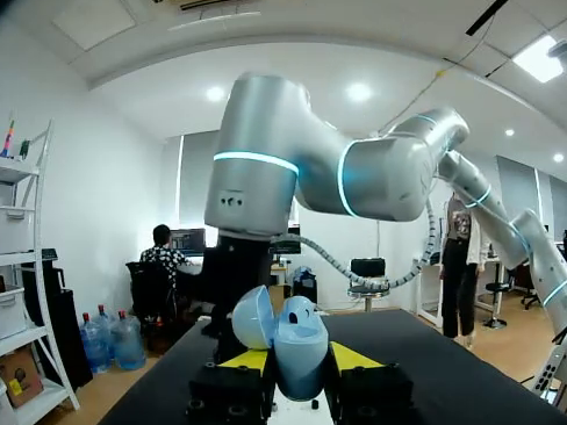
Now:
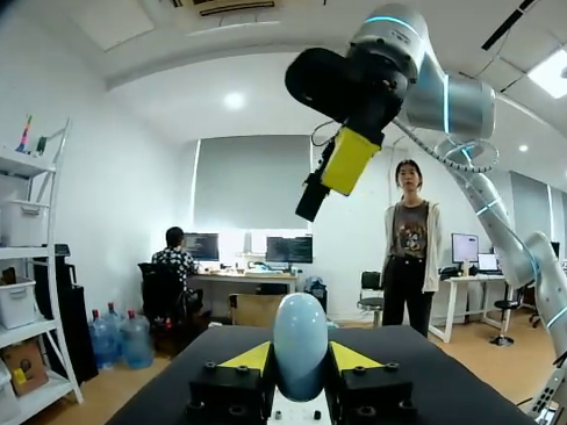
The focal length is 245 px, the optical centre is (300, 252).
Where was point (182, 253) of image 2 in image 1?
[172, 250]
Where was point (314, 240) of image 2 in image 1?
[301, 231]
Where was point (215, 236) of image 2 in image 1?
[202, 231]
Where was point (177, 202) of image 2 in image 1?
[162, 199]
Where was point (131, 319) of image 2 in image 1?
[122, 320]
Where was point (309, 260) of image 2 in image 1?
[297, 250]
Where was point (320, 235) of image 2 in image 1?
[306, 224]
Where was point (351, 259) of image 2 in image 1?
[339, 247]
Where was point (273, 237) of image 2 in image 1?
hidden
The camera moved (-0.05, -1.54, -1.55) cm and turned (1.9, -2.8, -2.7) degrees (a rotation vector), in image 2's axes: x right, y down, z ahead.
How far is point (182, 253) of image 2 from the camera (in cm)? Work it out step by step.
Match in image 1: (172, 250)
Lens distortion: too large to triangulate
Estimated depth ≈ 217.5 cm
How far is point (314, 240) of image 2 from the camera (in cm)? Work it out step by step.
Match in image 1: (301, 231)
Lens distortion: small
Without the rotation = (301, 231) rotated by (-1.9, 2.8, 2.7) degrees = (314, 239)
Parallax in y = 239 - 240 = -1 px, too small to triangulate
Estimated depth ≈ 298.5 cm
